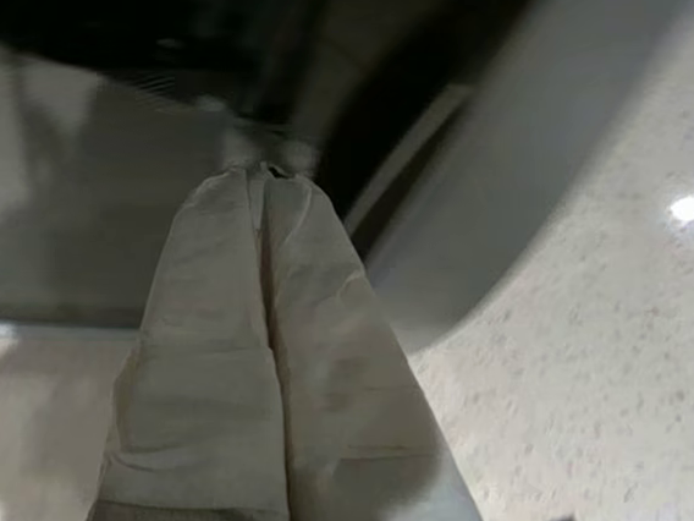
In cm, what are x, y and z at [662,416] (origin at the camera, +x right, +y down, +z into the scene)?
(13.6, 6.9, 38.5)

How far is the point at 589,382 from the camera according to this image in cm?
37.9

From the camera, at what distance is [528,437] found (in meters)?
0.37

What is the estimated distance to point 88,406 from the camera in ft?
1.09

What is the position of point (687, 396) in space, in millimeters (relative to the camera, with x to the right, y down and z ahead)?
(148, 61, 391)

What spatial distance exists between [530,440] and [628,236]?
0.360 ft

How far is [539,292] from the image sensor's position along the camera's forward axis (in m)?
0.39

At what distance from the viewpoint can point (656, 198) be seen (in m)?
0.41

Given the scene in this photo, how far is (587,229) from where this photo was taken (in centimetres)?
40.0

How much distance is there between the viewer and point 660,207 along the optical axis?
1.344ft

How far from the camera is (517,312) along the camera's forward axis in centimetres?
38.2

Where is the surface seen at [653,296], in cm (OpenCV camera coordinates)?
(13.6, 1.6, 39.8)

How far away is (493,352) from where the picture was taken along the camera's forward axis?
37.4cm
